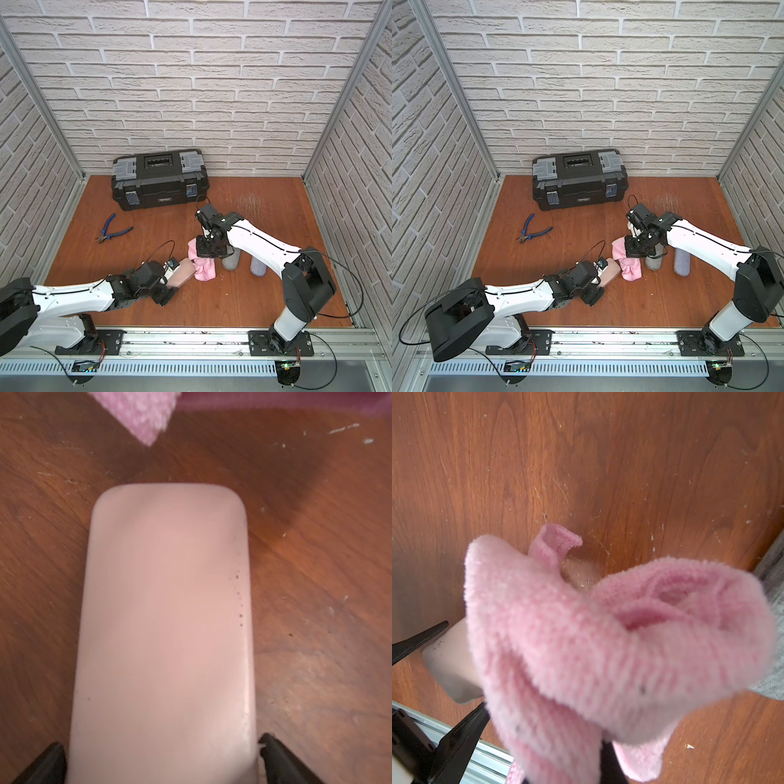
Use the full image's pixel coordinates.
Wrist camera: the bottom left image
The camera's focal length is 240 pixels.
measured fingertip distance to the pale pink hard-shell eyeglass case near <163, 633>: 42 mm
